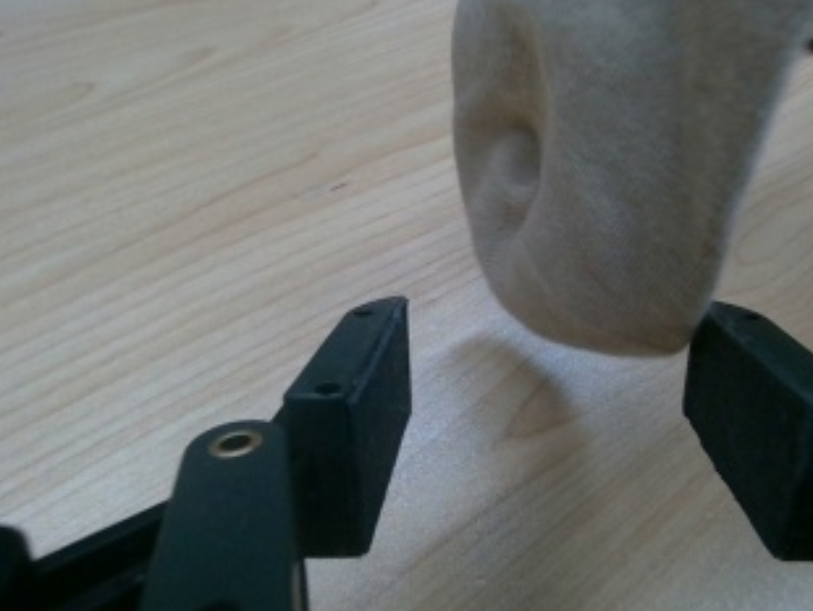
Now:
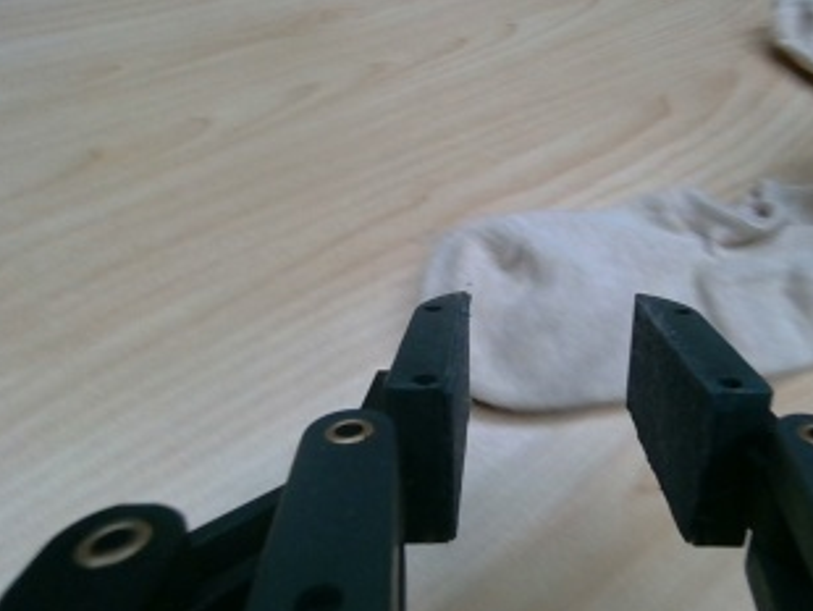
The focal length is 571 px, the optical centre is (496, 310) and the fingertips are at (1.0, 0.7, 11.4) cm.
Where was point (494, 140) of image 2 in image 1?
[394, 97]
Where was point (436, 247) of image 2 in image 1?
[322, 206]
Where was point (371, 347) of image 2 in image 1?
[235, 301]
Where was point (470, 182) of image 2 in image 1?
[364, 138]
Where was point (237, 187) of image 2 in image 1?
[114, 149]
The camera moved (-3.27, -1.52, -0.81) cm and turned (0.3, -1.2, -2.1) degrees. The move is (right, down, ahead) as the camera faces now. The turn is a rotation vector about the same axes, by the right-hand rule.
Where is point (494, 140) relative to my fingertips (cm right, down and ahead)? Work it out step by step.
Match in image 1: (394, 97)
Lens distortion: small
Without the rotation = (394, 97) rotated by (-0.3, 1.2, 2.1) degrees = (414, 98)
Disparity in x = 414 - 494 = -80 px
Pixels from centre = 414 - 496 = -82 px
Depth = (focal length * move right - pixels from centre * move ahead) / disparity = (571 * (-3.27) - (-82) * (-0.81)) / (-80) = (-1867.17 - 66.42) / (-80) = -1933.59 / (-80) = 24.2 cm
Right of the camera = (x - centre x) * depth / focal length = (494 - 496) * 24.2 / 571 = -0.1 cm
Down from the camera = (y - centre y) * depth / focal length = (140 - 310) * 24.2 / 571 = -7.2 cm
From the fingertips = (right, down, depth) - fingertips = (-0.1, -7.2, 24.2) - (1.0, 0.7, 11.4) = (-1.1, -7.9, 12.8) cm
Would closing now pinch that exact spot? no
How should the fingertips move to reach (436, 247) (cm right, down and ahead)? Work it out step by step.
Match in image 1: (322, 206)
Lens distortion: small
Without the rotation = (322, 206) rotated by (-0.3, 1.2, 2.1) degrees = (339, 204)
Disparity in x = 339 - 436 = -97 px
Pixels from centre = 339 - 496 = -157 px
Depth = (focal length * move right - pixels from centre * move ahead) / disparity = (571 * (-3.27) - (-157) * (-0.81)) / (-97) = (-1867.17 - 127.17) / (-97) = -1994.34 / (-97) = 20.6 cm
Right of the camera = (x - centre x) * depth / focal length = (436 - 496) * 20.6 / 571 = -2.2 cm
Down from the camera = (y - centre y) * depth / focal length = (247 - 310) * 20.6 / 571 = -2.3 cm
From the fingertips = (right, down, depth) - fingertips = (-2.2, -2.3, 20.6) - (1.0, 0.7, 11.4) = (-3.2, -3.0, 9.2) cm
Would closing now pinch that exact spot? no
